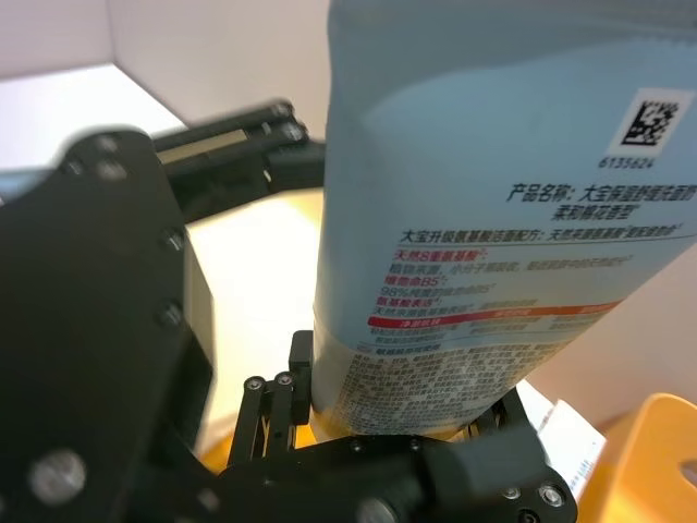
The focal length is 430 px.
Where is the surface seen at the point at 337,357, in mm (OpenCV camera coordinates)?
(-3, 21, 91)

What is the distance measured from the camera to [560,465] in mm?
260

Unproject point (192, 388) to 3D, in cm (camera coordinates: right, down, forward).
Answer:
(-2.7, 2.2, 7.3)

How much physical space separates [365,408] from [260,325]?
0.301 metres

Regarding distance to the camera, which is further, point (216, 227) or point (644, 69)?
point (216, 227)

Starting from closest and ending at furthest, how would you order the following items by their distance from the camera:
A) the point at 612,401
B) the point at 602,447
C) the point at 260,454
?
the point at 260,454 < the point at 602,447 < the point at 612,401

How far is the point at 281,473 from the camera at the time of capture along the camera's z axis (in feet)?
0.367

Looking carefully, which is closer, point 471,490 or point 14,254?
point 14,254

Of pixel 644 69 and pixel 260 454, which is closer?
pixel 644 69

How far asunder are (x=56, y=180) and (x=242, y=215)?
406 mm

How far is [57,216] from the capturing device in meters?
0.080

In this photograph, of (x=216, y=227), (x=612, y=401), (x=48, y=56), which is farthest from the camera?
(x=48, y=56)

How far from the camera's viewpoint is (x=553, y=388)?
379 mm

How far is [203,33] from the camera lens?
477 mm

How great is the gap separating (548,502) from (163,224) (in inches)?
4.44

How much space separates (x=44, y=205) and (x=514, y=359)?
100 mm

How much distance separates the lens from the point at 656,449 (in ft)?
1.077

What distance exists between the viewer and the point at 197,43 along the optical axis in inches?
19.31

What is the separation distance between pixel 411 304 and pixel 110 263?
5.3 centimetres

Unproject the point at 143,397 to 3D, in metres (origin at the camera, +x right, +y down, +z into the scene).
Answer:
(-0.030, 0.020, 0.062)

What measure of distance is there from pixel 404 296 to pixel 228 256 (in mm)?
395

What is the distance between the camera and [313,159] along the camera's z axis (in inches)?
4.66

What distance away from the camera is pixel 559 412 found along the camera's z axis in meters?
0.285
